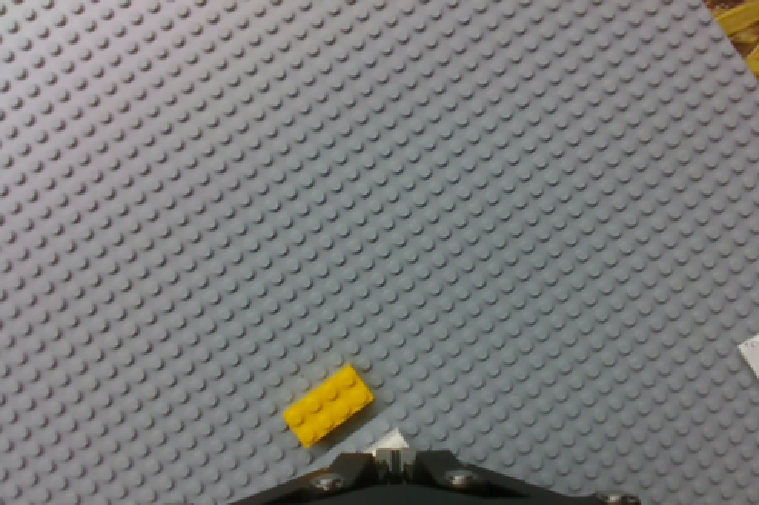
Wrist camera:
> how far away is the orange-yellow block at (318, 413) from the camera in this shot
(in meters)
0.264 meters
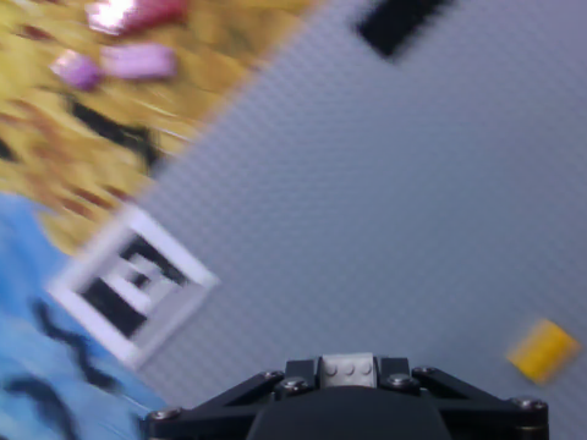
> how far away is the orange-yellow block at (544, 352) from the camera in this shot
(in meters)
0.309 meters
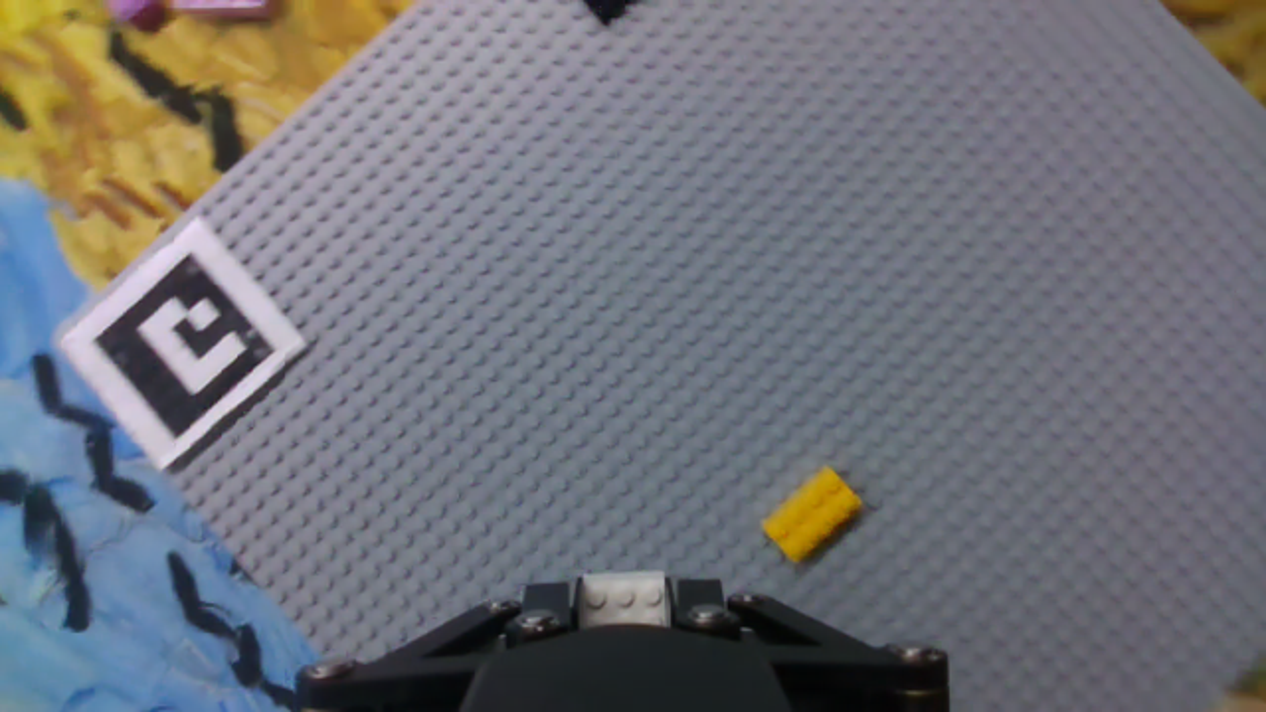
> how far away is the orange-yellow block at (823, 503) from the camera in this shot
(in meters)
0.308 meters
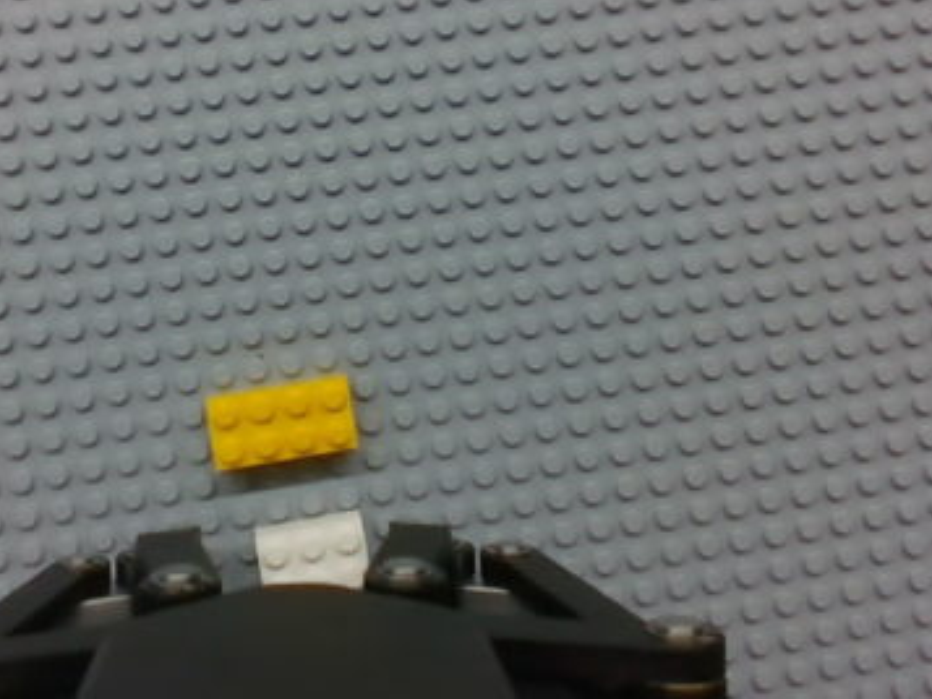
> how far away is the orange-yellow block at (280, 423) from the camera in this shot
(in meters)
0.263 meters
